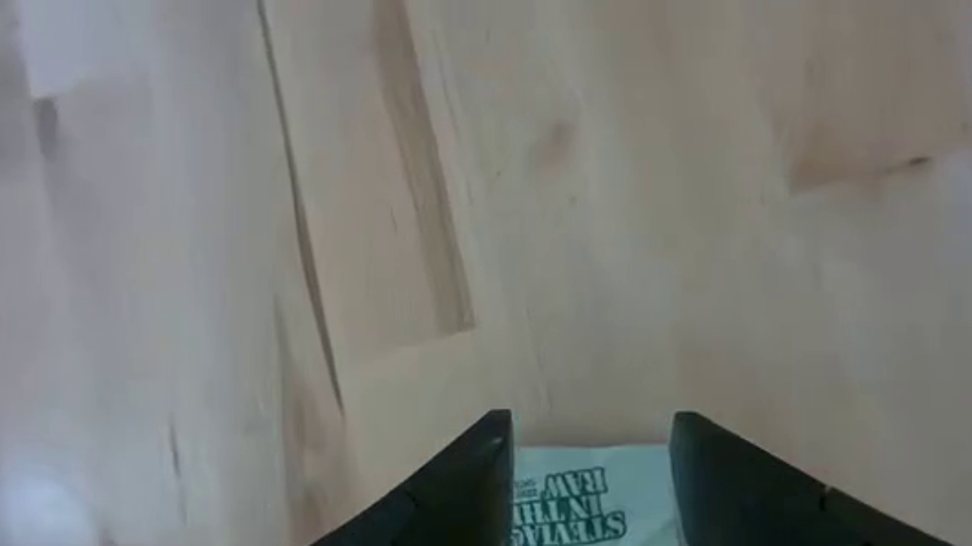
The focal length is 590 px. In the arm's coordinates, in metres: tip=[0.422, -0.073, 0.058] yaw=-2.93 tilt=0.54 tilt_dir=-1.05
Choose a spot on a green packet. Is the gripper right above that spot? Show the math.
Green packet: at (594, 510)
Going straight down, the gripper lands at: (611, 437)
Error right in the picture: about -0.005 m
Error up in the picture: about -0.018 m
Picture right, in the arm's axes = (cos(yaw), sin(yaw)) = (cos(-2.93), sin(-2.93)) = (-0.978, -0.210)
Picture up, in the arm's axes = (-sin(yaw), cos(yaw)) = (0.210, -0.978)
Move = error right * picture right + error up * picture up = -0.005 * (-0.978, -0.210) + (-0.018) * (0.210, -0.978) = (0.001, 0.019) m
Target = tip + move = (0.422, -0.073) + (0.001, 0.019) = (0.423, -0.054) m
Distance to move = sqrt(0.001^2 + 0.019^2) = 0.019 m
Lined up (within 0.02 m)? 0.019 < 0.02, so yes
